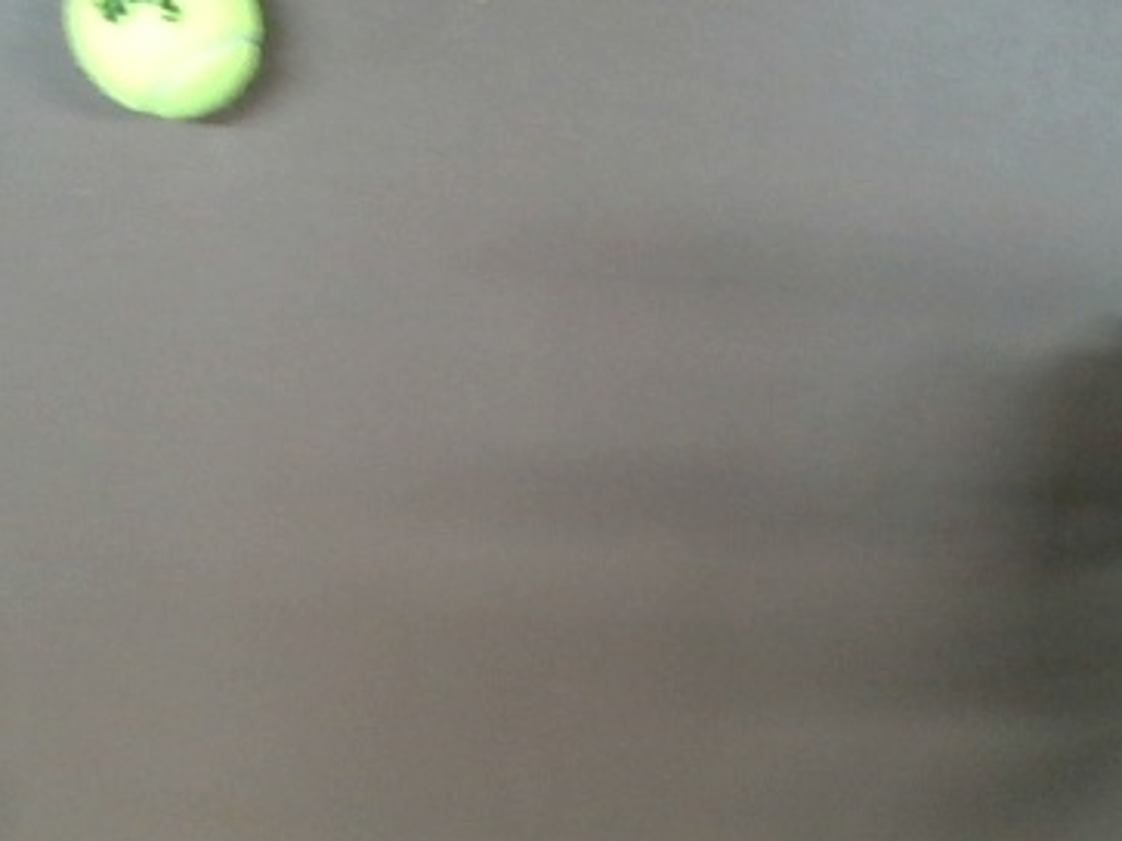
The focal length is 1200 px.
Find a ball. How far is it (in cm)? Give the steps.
Pixel: (162, 13)
Edge pixels: (66, 23), (261, 23)
Size in pixels = 261 - 66 = 195 px
Physical size ≈ 7.0 cm
Depth = focal length × physical size / size in pixels = 1200 × 7.0 / 195 = 43.1 cm
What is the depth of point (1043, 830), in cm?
64.3
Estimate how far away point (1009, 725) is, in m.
0.62
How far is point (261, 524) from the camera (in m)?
0.55
